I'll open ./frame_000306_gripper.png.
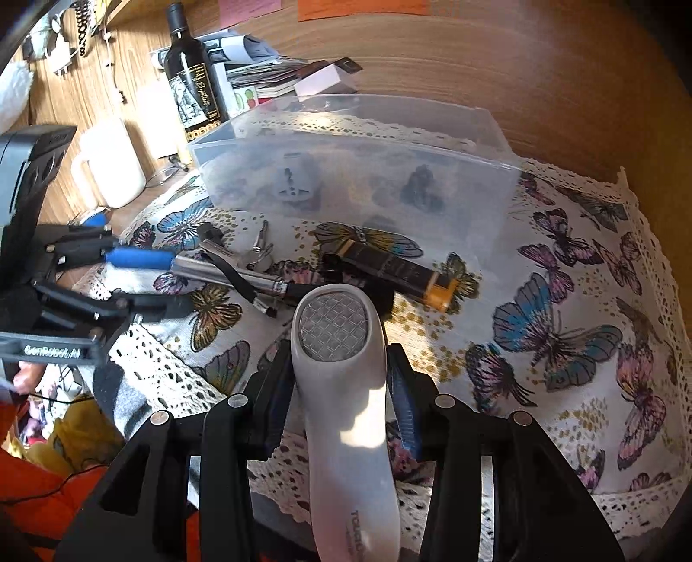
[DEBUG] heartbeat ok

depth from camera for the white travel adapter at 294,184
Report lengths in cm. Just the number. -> 18.4
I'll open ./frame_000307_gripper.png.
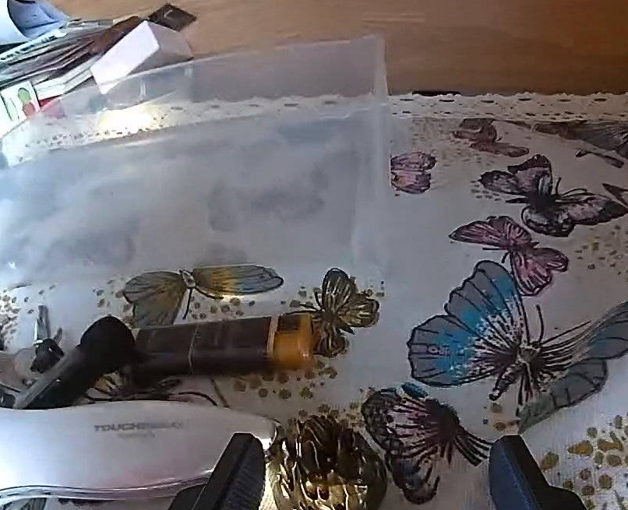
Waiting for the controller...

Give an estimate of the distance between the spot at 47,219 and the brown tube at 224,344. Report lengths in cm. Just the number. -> 12.5
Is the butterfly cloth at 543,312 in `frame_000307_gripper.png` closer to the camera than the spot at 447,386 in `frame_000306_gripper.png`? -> no
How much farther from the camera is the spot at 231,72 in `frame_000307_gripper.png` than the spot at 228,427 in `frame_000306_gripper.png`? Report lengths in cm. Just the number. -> 25.7
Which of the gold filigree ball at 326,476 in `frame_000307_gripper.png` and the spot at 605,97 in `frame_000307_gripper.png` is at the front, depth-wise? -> gold filigree ball at 326,476 in `frame_000307_gripper.png`
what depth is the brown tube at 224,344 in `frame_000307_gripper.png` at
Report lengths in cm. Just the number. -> 17.0
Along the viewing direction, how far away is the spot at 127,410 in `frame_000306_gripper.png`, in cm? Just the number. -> 11.2
